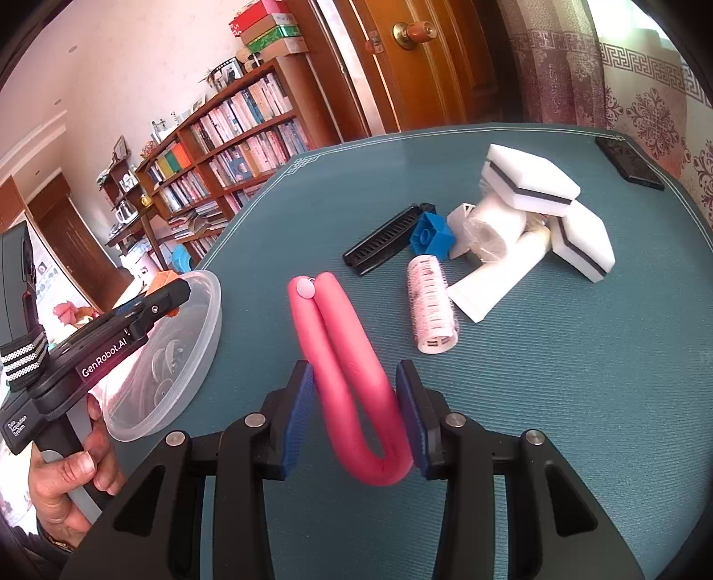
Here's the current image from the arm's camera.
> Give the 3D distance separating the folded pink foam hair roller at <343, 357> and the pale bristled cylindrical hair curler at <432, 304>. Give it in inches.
3.0
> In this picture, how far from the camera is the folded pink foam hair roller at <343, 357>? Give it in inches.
4.5
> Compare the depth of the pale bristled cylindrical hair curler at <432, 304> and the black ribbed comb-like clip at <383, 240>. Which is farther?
black ribbed comb-like clip
